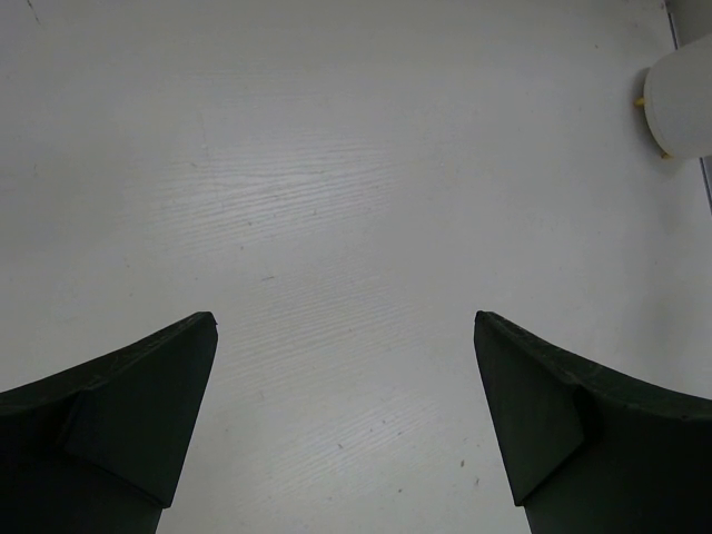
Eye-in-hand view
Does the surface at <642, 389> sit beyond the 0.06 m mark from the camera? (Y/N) Y
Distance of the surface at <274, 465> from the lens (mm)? around 326 mm
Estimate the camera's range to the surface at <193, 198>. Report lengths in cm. around 31.3 cm
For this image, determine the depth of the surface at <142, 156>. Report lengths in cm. around 29.9 cm
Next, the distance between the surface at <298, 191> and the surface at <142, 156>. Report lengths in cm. around 11.5 cm
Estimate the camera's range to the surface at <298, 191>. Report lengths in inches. around 13.8 in
